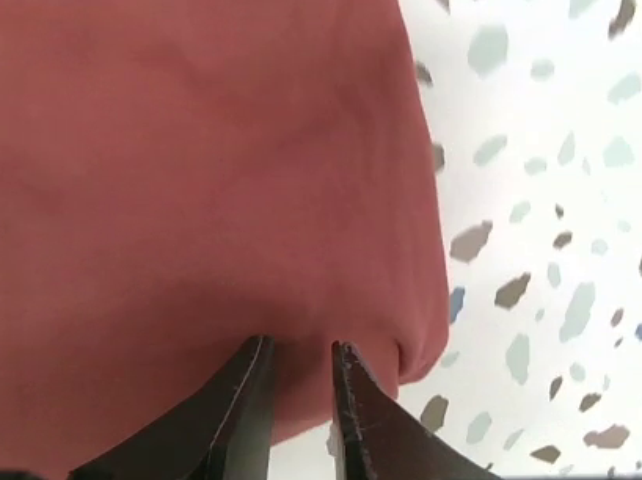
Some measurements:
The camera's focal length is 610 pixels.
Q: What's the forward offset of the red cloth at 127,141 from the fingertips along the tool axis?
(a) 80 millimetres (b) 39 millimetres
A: b
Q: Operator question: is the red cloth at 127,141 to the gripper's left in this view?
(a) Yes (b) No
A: a
